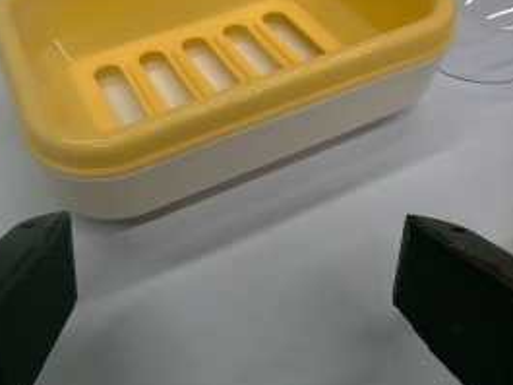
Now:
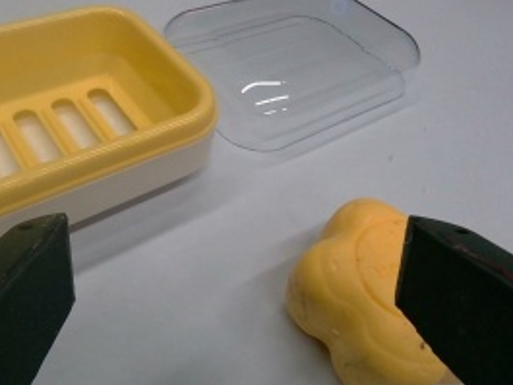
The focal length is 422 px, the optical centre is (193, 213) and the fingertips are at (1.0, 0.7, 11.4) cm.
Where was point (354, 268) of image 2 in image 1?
out of view
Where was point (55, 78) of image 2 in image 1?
[226, 1]
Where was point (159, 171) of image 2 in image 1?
[366, 103]
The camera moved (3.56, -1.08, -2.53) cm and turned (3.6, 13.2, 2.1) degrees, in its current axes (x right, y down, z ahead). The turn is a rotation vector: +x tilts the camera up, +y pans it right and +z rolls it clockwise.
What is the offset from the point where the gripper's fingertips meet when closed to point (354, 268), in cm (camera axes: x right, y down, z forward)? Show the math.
In image 1: out of view, so can't triangulate
Estimated depth ≈ 12.4 cm
Right of the camera = (x − centre x) × depth / focal length = (354 − 193) × 12.4 / 422 = 4.7 cm
Down from the camera = (y − centre y) × depth / focal length = (268 − 213) × 12.4 / 422 = 1.6 cm
From the fingertips = (right, down, depth) − fingertips = (4.7, 1.6, 12.4) − (1.0, 0.7, 11.4) = (3.7, 0.9, 1.0) cm
If I closed now, would that point be between the fingertips? maybe
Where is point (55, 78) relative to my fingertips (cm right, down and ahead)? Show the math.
In image 1: (226, 1)
Lens distortion: small
With the camera's turn undone = (226, 1) rotated by (-3.6, -13.2, -2.1) degrees = (121, 32)
Parallax in x = 121 − 55 = 66 px
Pixels from centre = 121 − 193 = -72 px
Depth = (focal length × move right − pixels from centre × move ahead) / parallax = (422 × 3.56 − (-72) × (-2.53)) / 66 = (1502.32 − 182.16) / 66 = 1320.16 / 66 = 20.0 cm
Right of the camera = (x − centre x) × depth / focal length = (55 − 193) × 20.0 / 422 = -6.5 cm
Down from the camera = (y − centre y) × depth / focal length = (78 − 213) × 20.0 / 422 = -6.4 cm
From the fingertips = (right, down, depth) − fingertips = (-6.5, -6.4, 20.0) − (1.0, 0.7, 11.4) = (-7.5, -7.1, 8.6) cm
If I closed now, would that point be between the fingertips? no
